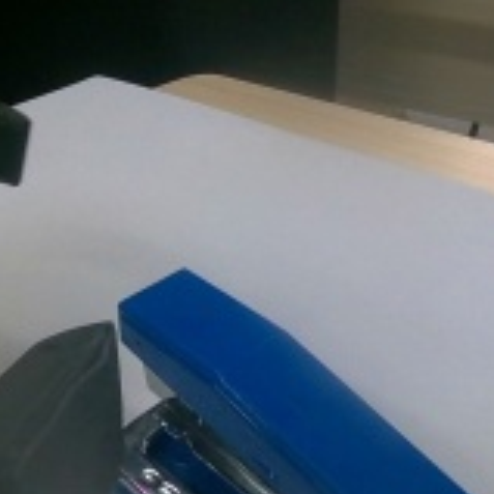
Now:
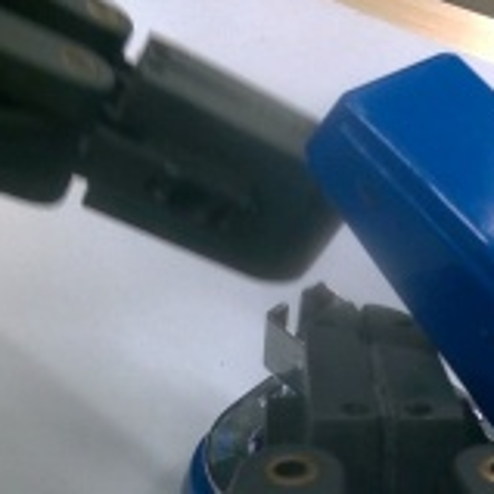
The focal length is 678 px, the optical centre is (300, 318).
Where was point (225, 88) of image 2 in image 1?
moved
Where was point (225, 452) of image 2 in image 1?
[129, 449]
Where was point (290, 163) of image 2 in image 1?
moved
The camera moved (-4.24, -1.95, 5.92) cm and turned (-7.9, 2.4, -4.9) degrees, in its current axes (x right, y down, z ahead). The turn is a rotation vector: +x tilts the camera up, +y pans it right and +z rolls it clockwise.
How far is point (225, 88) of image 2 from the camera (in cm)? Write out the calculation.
In image 1: it moved, so can't triangulate
Depth ≈ 10.6 cm
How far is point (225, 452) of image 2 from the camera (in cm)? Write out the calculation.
In image 1: (129, 449)
Lens distortion: small
Without the rotation = (129, 449) rotated by (7.9, -2.4, 4.9) degrees = (95, 339)
Parallax in x = 95 - 225 = -130 px
Pixels from centre = 95 - 300 = -205 px
Depth = (focal length × move right - pixels from centre × move ahead) / parallax = (678 × (-4.24) - (-205) × 5.92) / (-130) = (-2874.72 - (-1213.6)) / (-130) = -1661.12 / (-130) = 12.8 cm
